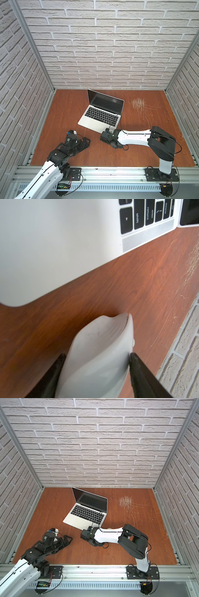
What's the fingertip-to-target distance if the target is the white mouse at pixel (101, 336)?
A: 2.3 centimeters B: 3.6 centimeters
A
